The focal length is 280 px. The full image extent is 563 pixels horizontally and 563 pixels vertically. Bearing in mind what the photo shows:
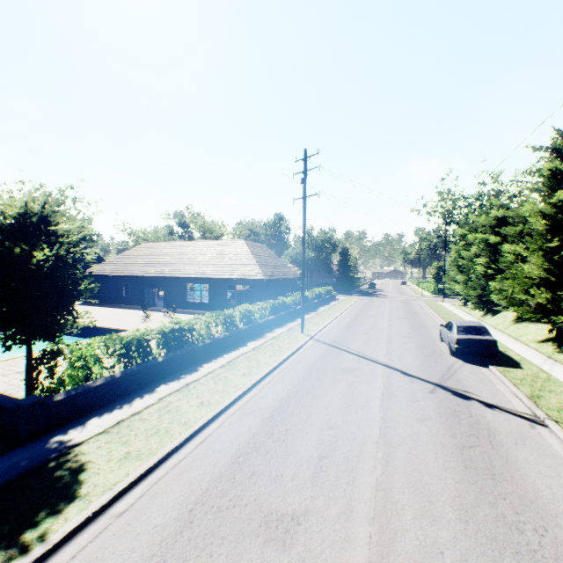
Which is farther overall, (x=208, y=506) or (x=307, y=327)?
(x=307, y=327)

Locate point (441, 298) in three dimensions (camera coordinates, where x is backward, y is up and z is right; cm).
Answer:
(-4719, -288, 2676)

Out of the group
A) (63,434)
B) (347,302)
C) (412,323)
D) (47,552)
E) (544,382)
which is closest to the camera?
(47,552)

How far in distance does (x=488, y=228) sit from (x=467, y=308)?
10.7 m

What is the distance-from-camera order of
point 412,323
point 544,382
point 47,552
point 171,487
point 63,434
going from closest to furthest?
point 47,552 → point 171,487 → point 63,434 → point 544,382 → point 412,323

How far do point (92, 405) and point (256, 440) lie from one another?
5070mm

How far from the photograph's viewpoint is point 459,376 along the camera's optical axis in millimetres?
11523

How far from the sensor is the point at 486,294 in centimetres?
2605

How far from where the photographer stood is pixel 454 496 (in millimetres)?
5320

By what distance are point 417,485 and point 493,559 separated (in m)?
1.49

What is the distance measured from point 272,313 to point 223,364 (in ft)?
32.9

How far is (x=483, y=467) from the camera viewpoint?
6.14 meters

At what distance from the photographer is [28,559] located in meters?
3.96

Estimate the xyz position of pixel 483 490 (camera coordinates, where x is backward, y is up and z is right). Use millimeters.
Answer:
(-5484, -4070, 3933)

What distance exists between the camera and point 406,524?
4.71 m

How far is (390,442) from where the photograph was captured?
276 inches

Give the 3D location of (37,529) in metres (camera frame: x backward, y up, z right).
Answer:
(-4.43, -3.89, -3.84)

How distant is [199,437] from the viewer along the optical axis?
23.3 feet

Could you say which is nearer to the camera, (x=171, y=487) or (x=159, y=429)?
(x=171, y=487)

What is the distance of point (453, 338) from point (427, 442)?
865cm

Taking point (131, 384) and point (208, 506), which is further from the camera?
point (131, 384)

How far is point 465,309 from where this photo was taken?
3222 cm

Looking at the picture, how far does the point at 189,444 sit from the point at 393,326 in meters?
18.7
